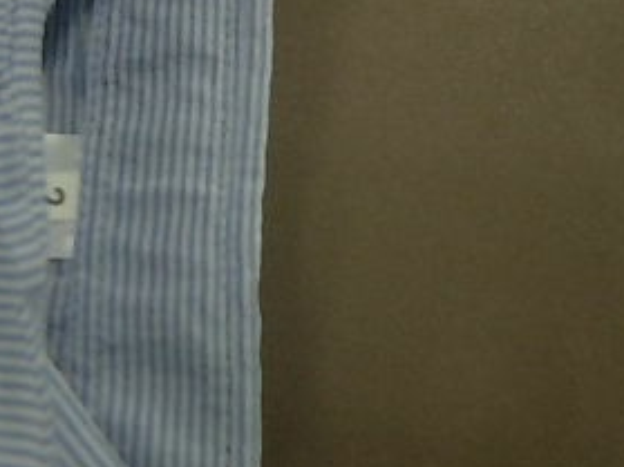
(1) What distance is pixel [578, 191] from the camera at? A rough figure will do.
Solution: I'd estimate 22 cm.
(2) What's the depth of pixel [142, 106] in this frame? A rough figure will do.
Solution: Around 21 cm.
(3) I'd like the distance from the camera to pixel [573, 170]. A rough figure will do.
Solution: 22 cm.
(4) For this image, determine the depth of pixel [144, 432]. A rough figure will do.
Solution: That's 20 cm.
